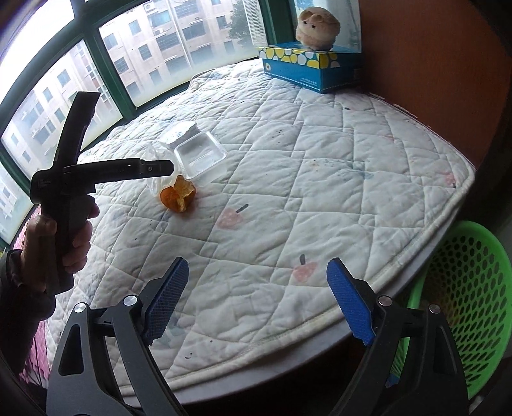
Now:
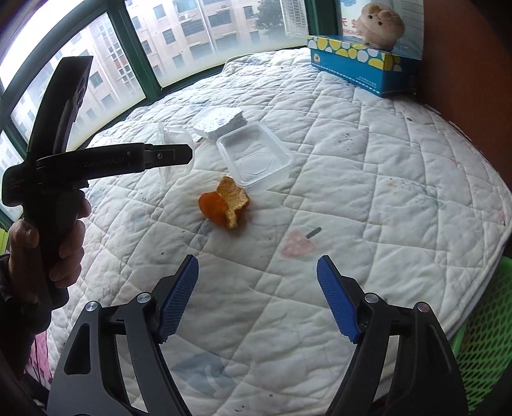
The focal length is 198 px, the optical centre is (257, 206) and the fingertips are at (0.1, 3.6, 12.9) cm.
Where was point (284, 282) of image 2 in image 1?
[219, 247]
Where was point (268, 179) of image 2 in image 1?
[208, 172]
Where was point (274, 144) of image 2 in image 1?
[215, 146]
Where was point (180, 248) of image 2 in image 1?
[148, 232]
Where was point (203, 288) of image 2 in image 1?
[163, 258]
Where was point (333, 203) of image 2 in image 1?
[260, 185]
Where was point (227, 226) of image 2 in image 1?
[179, 210]
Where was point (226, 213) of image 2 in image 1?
[177, 200]
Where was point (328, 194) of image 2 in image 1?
[256, 179]
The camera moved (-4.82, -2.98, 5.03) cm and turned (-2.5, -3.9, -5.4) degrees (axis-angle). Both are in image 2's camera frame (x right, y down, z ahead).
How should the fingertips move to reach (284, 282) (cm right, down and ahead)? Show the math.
In image 1: (219, 247)
Lens distortion: small
Corrected for the turn = (219, 247) rotated by (2.5, 3.9, 5.4) degrees = (230, 235)
Disparity in x = 230 - 284 = -54 px
Pixels from centre = 230 - 257 = -27 px
Depth = (focal length * move right - pixels from centre * move ahead) / disparity = (198 * (-4.82) - (-27) * 5.03) / (-54) = (-954.36 - (-135.81)) / (-54) = -818.55 / (-54) = 15.2 cm
Right of the camera: about 2.2 cm
Down from the camera: about 6.2 cm
From the fingertips = (right, down, depth) - fingertips = (2.2, 6.2, 15.2) - (0.1, 3.6, 12.9) = (2.1, 2.6, 2.3) cm
Between the fingers? no
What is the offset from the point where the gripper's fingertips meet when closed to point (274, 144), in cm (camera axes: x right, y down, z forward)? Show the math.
In image 1: (215, 146)
Lens distortion: small
Corrected for the turn = (215, 146) rotated by (2.5, 3.9, 5.4) degrees = (235, 134)
Disparity in x = 235 - 274 = -39 px
Pixels from centre = 235 - 257 = -22 px
Depth = (focal length * move right - pixels from centre * move ahead) / disparity = (198 * (-4.82) - (-22) * 5.03) / (-39) = (-954.36 - (-110.66)) / (-39) = -843.7 / (-39) = 21.6 cm
Right of the camera: about 1.9 cm
Down from the camera: about -7.1 cm
From the fingertips = (right, down, depth) - fingertips = (1.9, -7.1, 21.6) - (0.1, 3.6, 12.9) = (1.8, -10.7, 8.7) cm
Between the fingers? no
